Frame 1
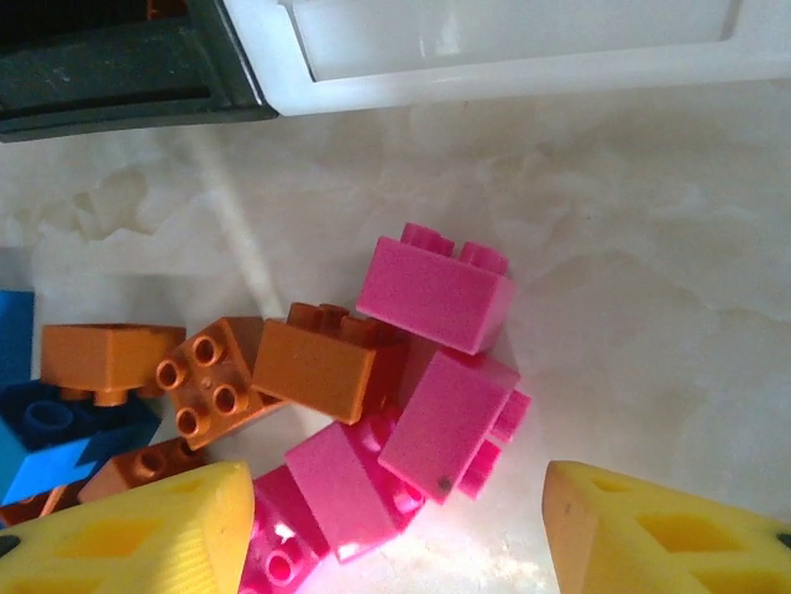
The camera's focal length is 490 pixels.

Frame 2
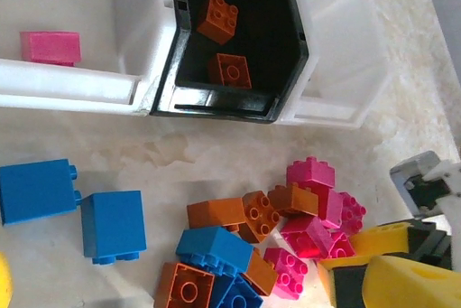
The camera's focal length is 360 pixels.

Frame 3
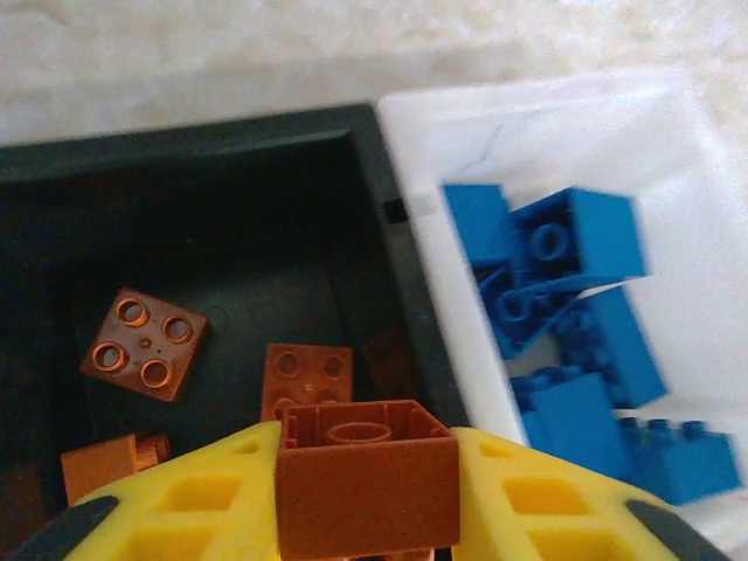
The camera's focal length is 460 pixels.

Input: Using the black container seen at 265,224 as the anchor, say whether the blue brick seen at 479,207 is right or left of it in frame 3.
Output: right
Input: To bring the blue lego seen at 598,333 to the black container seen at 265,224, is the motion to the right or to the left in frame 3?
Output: left
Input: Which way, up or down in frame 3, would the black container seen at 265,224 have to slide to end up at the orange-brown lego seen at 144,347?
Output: down
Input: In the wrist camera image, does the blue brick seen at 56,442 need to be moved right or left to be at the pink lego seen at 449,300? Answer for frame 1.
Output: right
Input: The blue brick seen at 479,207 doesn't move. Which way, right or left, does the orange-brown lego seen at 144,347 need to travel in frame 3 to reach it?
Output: right
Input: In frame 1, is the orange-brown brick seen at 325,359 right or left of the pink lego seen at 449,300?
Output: left
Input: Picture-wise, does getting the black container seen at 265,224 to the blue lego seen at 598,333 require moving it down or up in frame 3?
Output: down
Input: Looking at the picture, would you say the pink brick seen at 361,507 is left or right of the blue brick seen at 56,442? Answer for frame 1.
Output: right
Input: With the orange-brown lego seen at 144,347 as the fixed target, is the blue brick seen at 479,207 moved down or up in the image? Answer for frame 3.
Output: down
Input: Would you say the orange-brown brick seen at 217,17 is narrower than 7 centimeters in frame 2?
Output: yes
